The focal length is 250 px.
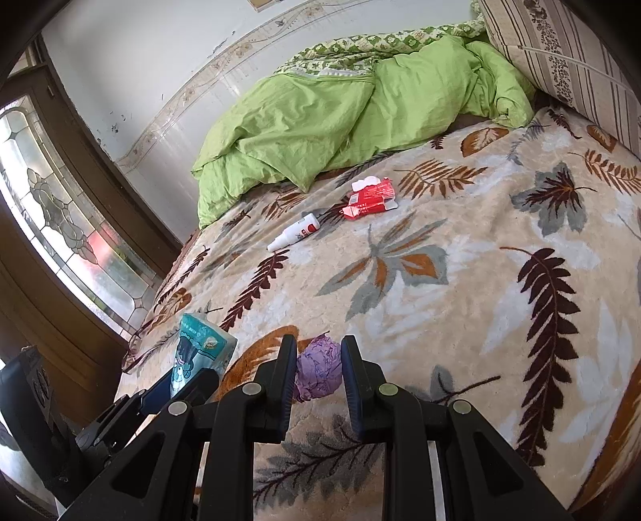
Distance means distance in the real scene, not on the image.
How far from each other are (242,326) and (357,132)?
1.635ft

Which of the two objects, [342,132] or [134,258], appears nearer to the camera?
[342,132]

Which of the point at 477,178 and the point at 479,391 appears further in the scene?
the point at 477,178

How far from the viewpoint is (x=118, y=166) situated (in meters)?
0.823

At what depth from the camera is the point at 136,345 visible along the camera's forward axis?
479 millimetres

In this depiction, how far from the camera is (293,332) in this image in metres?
0.271

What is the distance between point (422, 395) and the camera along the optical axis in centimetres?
15.4

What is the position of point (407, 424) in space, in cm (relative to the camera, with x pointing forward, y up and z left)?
(5.9, -4.3, -2.7)

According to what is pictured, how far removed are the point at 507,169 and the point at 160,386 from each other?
0.490 metres

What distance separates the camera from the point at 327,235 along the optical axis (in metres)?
0.381

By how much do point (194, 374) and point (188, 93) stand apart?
3.538 feet

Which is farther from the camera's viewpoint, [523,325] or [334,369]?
[523,325]

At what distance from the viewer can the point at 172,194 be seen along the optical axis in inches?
40.88

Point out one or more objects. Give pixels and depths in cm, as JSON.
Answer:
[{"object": "paper ball", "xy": [319, 375], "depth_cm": 10.9}]

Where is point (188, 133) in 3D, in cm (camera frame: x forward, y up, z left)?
(82.7, 61.9, 55.4)

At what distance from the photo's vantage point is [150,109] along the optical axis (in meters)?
0.723

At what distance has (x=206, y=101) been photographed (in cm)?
73.1
